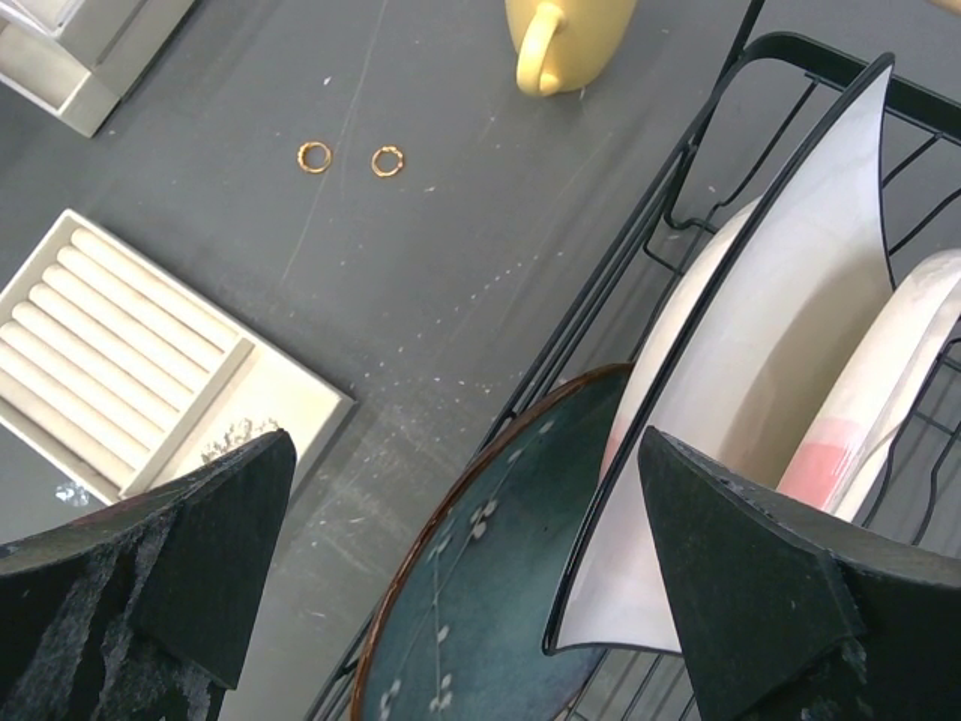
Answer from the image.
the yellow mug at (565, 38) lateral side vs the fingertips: Right.
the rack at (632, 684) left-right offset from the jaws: Right by 9 cm.
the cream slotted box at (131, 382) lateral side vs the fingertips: Left.
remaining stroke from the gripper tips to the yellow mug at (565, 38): 28 cm.
